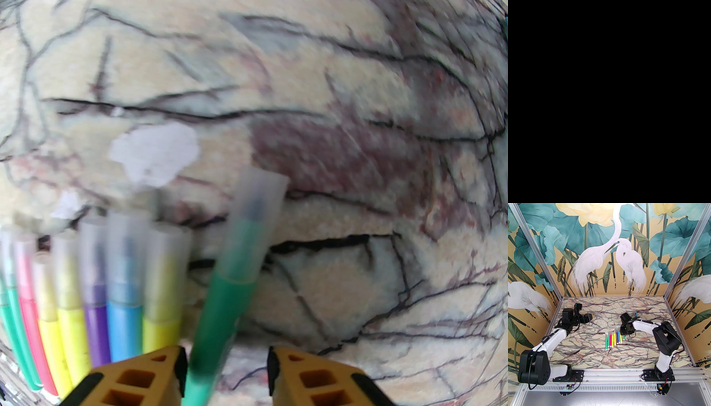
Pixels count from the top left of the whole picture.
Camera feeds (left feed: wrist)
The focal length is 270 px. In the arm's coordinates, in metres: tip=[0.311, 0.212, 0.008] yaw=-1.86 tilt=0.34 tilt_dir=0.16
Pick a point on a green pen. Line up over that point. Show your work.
Green pen: at (222, 301)
Where the gripper would land: (234, 337)
Error right in the image ≈ -0.004 m
Error up in the image ≈ 0.019 m
Image right, in the arm's axes = (cos(yaw), sin(yaw)) = (cos(-1.86), sin(-1.86)) = (-0.285, -0.958)
Image up, in the arm's axes = (-sin(yaw), cos(yaw)) = (0.958, -0.285)
Move = error right × image right + error up × image up = -0.004 × (-0.285, -0.958) + 0.019 × (0.958, -0.285) = (0.019, -0.002) m
Target = tip + move = (0.311, 0.212) + (0.019, -0.002) = (0.330, 0.210) m
Length of the move = √(0.019² + (-0.002)²) = 0.019 m
Lined up before moving (within 0.02 m)? 0.019 < 0.02, so yes
